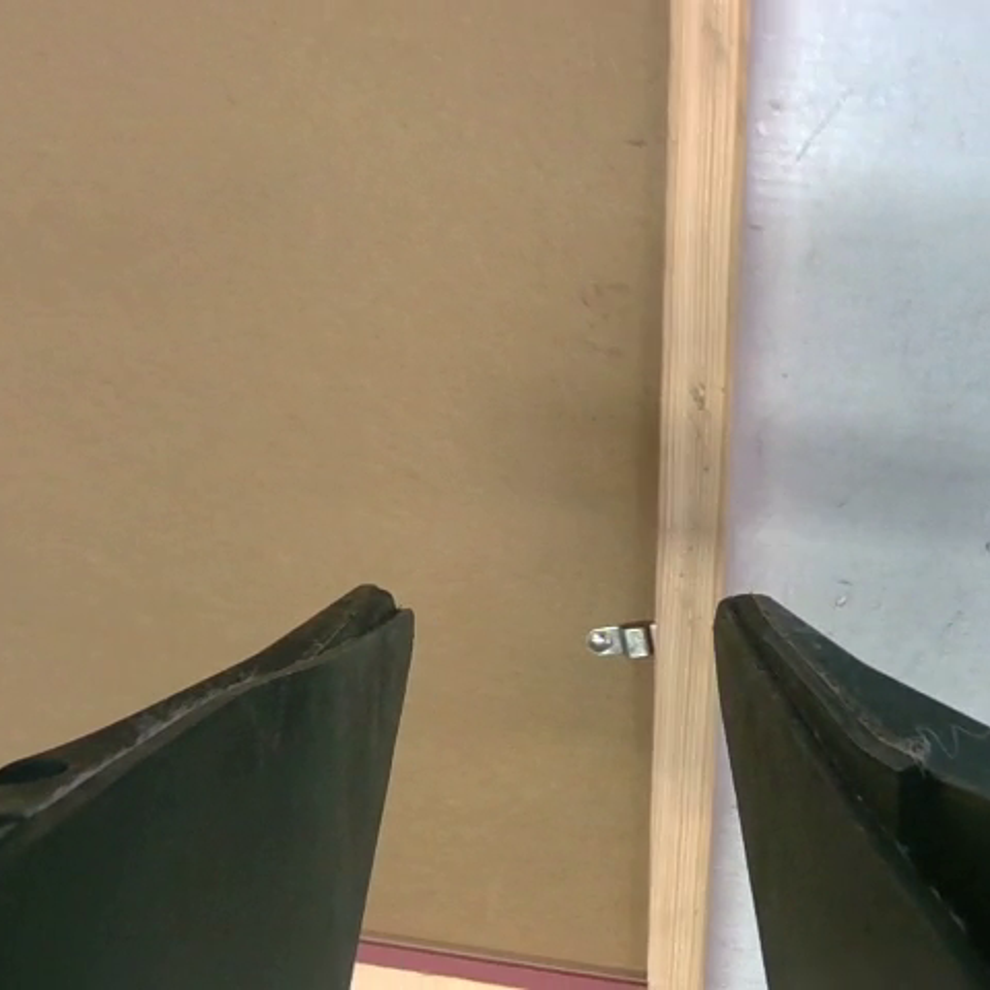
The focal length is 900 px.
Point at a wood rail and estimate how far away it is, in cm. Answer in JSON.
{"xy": [704, 308], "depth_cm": 20.3}
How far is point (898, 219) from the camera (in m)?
0.19
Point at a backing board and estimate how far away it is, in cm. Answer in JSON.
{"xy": [182, 308], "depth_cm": 23.0}
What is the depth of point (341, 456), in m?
0.23
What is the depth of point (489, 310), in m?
0.22
